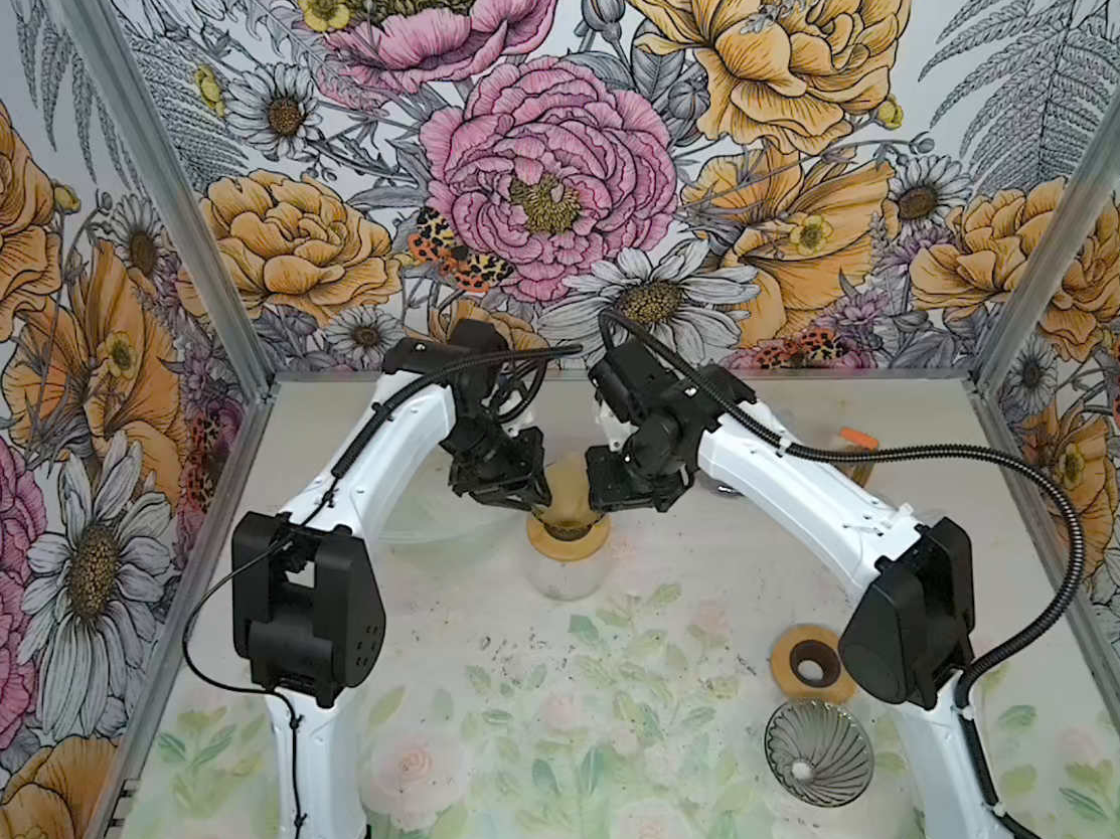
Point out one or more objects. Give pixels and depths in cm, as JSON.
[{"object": "clear glass carafe", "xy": [565, 580], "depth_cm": 100.5}, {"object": "grey glass dripper", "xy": [818, 748], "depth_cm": 82.9}]
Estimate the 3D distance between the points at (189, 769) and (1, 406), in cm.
42.8
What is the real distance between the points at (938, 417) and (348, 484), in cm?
98.0
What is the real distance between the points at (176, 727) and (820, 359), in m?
1.056
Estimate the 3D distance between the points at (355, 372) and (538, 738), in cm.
71.1
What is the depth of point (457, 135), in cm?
98.1
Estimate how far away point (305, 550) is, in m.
0.560
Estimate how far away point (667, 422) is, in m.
0.652
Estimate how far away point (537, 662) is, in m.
0.931
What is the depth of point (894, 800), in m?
0.831
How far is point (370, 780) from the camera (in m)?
0.842
